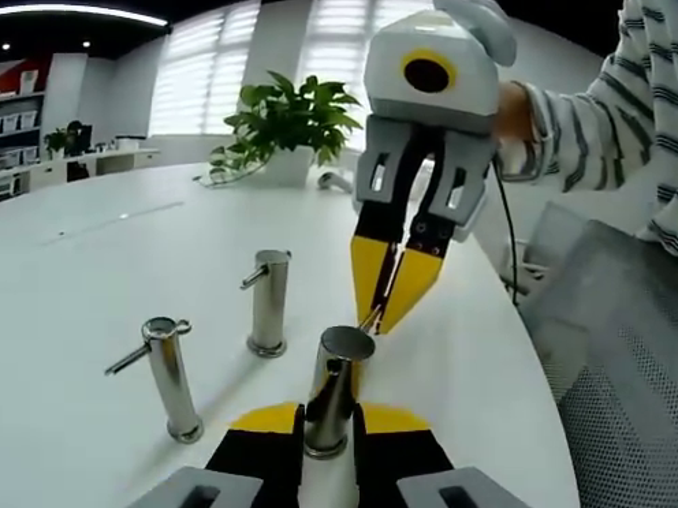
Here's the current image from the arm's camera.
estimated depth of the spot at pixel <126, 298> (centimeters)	18.5
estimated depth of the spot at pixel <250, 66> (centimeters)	246.8
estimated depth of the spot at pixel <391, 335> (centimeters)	21.8
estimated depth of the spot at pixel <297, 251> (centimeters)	34.5
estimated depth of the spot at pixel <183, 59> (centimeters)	277.4
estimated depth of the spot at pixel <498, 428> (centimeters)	13.6
